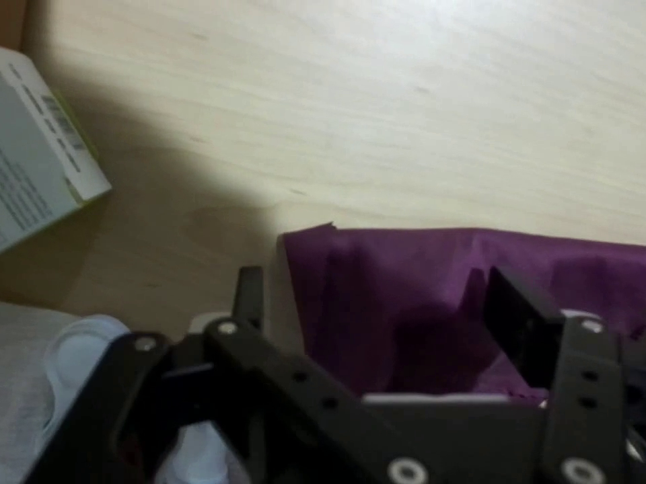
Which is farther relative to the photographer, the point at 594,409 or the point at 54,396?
the point at 54,396

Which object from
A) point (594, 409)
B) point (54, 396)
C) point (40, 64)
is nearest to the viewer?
point (594, 409)

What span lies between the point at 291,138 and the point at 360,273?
54mm

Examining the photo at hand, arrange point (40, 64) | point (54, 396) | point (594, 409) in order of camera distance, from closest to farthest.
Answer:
point (594, 409), point (40, 64), point (54, 396)

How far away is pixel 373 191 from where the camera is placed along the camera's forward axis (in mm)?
184

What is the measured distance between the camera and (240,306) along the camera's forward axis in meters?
0.131

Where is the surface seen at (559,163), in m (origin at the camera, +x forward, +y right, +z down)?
(0.189, 0.087, -0.029)

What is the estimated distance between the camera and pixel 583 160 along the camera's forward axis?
19.0 centimetres

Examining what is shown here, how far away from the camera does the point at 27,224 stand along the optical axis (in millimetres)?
140

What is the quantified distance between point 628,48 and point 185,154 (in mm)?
160

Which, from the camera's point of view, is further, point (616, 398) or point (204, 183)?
point (204, 183)

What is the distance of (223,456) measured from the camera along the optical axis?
0.192 metres

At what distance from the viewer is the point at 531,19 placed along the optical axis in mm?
176

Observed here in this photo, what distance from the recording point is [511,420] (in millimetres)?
93

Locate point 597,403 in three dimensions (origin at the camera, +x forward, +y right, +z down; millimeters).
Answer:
(89, 47, 28)

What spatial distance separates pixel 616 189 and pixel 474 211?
0.177 ft

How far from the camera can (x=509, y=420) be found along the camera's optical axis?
3.67 inches

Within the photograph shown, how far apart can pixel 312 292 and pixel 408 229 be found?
0.141ft

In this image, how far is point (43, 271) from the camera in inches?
6.97

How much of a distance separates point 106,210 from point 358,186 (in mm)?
92

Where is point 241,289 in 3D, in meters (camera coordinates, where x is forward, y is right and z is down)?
(0.143, -0.024, 0.014)

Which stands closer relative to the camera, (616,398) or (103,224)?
(616,398)

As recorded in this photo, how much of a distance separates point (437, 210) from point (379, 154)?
1.21 inches
